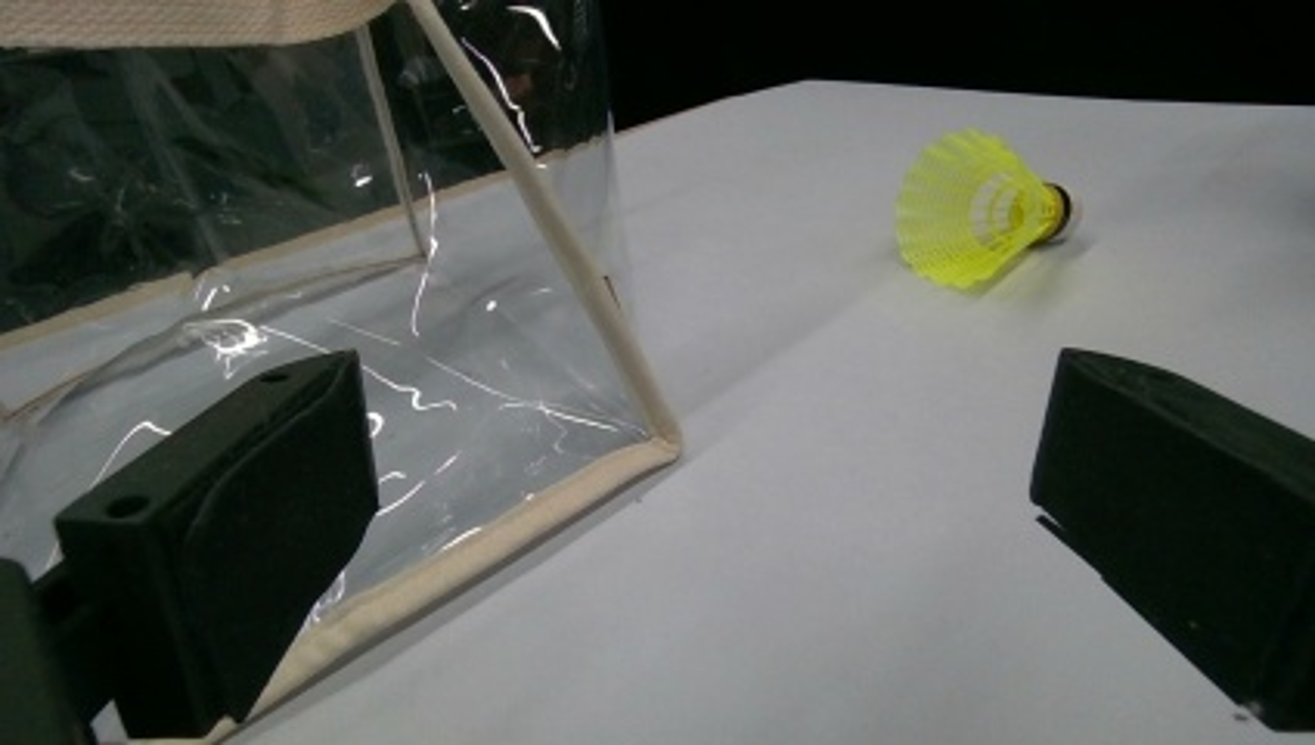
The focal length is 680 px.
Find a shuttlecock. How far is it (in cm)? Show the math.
Location: (975, 209)
Endpoints: (916, 161), (1017, 262)
Apparent size = √((1017 − 916)² + (262 − 161)²) = 143 px
Physical size ≈ 6.3 cm
Distance from the camera = focal length × physical size ÷ apparent size = 680 × 6.3 ÷ 143 = 30.0 cm
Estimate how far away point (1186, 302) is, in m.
0.265
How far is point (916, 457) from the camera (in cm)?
20.5
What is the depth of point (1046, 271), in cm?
29.8
